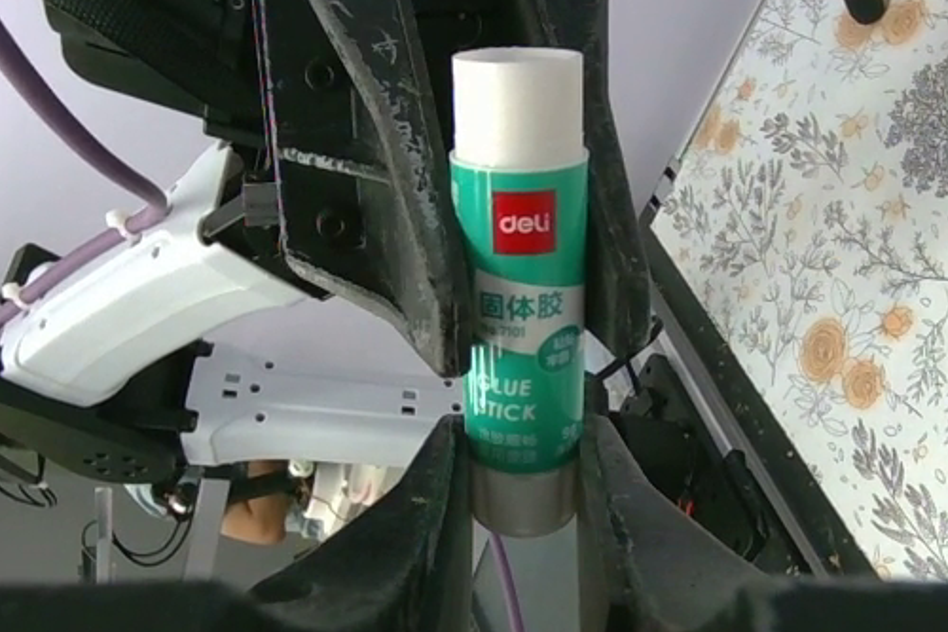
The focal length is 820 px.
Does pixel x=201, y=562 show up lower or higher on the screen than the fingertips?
lower

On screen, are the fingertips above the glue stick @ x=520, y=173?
no

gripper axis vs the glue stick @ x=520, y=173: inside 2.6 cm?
no

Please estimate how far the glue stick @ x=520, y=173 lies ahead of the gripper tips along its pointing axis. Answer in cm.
0.5 cm

